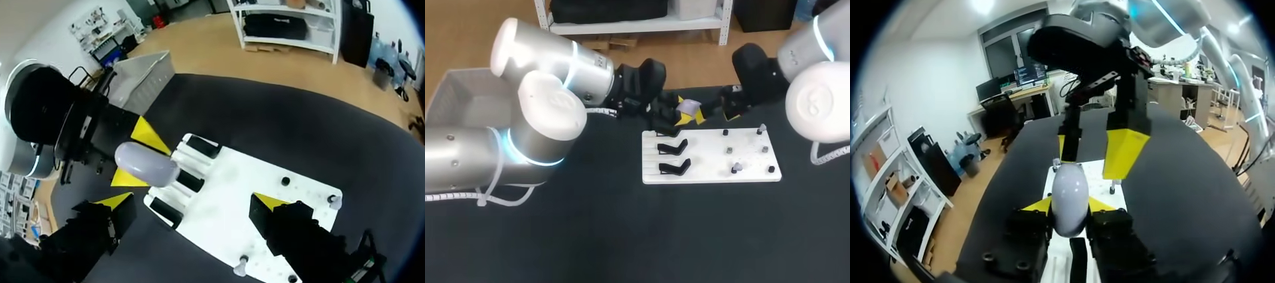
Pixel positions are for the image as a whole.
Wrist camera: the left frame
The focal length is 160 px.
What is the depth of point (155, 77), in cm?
40.2
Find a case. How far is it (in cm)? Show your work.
Pixel: (146, 164)
Edge pixels: (140, 179), (153, 149)
Span in pixels = sqrt((153 - 140)**2 + (179 - 149)**2) = 33 px
Real span ~ 2.4 cm
Depth = focal length * real span / span in pixels = 160 * 2.4 / 33 = 11.6 cm
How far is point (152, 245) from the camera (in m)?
0.22
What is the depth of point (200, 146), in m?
0.26
